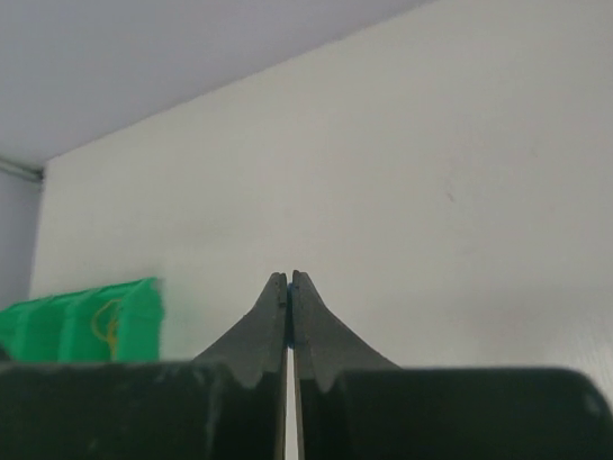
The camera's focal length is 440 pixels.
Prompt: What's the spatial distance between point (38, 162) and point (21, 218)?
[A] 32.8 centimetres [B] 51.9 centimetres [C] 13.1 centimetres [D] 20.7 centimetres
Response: [C] 13.1 centimetres

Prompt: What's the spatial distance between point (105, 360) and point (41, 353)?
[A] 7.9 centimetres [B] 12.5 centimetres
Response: [B] 12.5 centimetres

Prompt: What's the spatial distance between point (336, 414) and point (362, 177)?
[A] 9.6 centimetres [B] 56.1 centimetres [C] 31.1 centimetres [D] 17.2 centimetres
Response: [B] 56.1 centimetres

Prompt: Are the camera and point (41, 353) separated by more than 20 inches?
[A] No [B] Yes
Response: [B] Yes

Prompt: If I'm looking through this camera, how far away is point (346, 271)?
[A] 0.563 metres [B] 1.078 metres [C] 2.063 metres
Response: [A] 0.563 metres

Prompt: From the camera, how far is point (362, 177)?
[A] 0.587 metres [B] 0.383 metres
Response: [A] 0.587 metres

